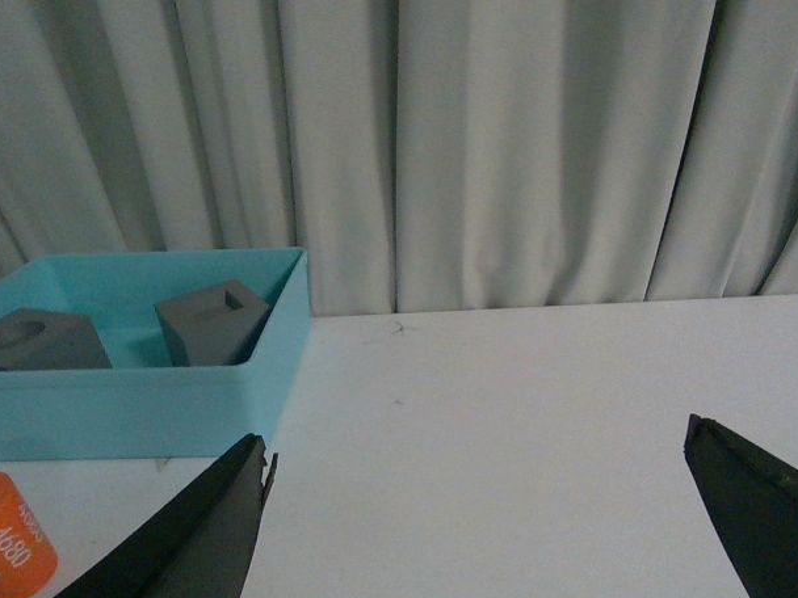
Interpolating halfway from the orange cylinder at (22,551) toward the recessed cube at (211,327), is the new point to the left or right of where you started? Right.
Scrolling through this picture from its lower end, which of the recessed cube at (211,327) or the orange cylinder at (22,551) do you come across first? The orange cylinder.
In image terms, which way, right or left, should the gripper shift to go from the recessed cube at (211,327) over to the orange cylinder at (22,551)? Left.
